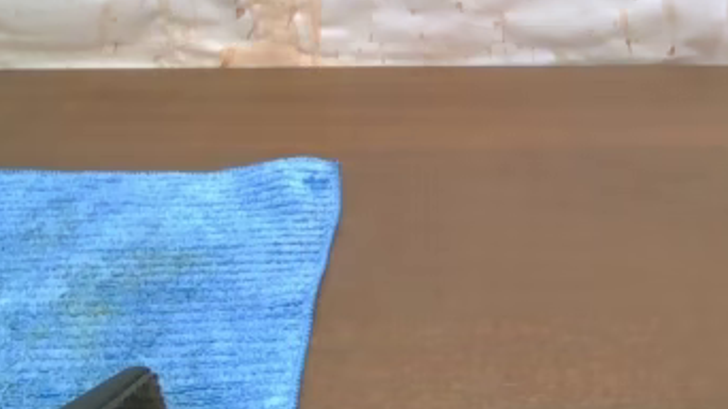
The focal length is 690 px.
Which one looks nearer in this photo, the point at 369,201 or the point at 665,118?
the point at 369,201

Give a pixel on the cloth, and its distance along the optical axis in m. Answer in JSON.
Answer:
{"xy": [11, 324], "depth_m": 0.357}

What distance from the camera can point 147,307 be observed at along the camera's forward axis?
36.1cm

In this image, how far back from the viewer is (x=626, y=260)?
0.373m

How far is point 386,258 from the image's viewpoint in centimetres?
38.7

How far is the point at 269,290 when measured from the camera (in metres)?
0.366

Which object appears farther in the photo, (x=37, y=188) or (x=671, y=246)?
(x=37, y=188)

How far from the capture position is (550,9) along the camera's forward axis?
57.0cm

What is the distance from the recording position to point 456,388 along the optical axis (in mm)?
310

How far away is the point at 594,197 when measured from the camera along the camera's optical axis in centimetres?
42.3

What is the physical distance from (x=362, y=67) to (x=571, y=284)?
1.028ft

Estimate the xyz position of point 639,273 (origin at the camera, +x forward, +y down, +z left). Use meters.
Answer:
(0.362, 0.038, -0.149)

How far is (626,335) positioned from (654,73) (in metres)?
0.322

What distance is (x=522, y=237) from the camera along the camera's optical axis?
1.295ft

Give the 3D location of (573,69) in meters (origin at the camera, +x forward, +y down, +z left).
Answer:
(0.582, -0.118, -0.184)

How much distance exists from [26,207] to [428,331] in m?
0.261

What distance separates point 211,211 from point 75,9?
0.287m

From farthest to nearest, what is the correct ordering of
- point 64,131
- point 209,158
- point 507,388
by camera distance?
1. point 64,131
2. point 209,158
3. point 507,388
